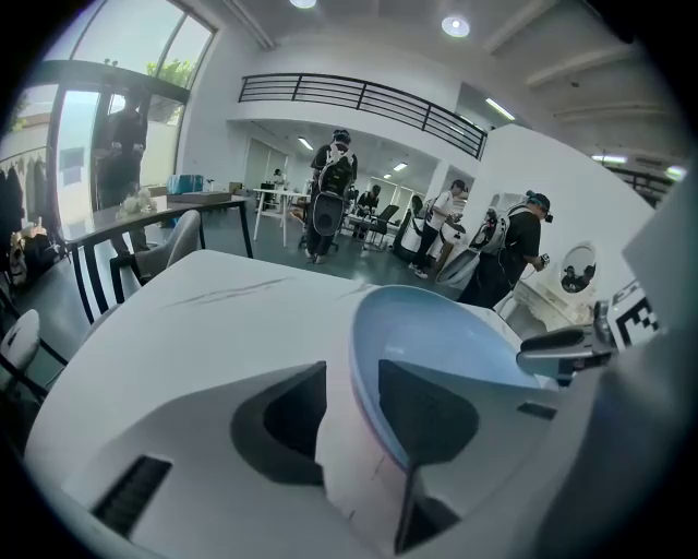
Of point <424, 145> and point <265, 332>, the more distant from the viewpoint is point <424, 145>.
Measured from the camera, point <315, 293> is 9.0 inches away.
Comparing point <196, 308> and point <260, 248>, the smaller distance from the camera belongs to point <196, 308>.
The depth of point <422, 275> is 105.3 inches.
From where the picture was taken, point <245, 337> is about 5.3 inches away.
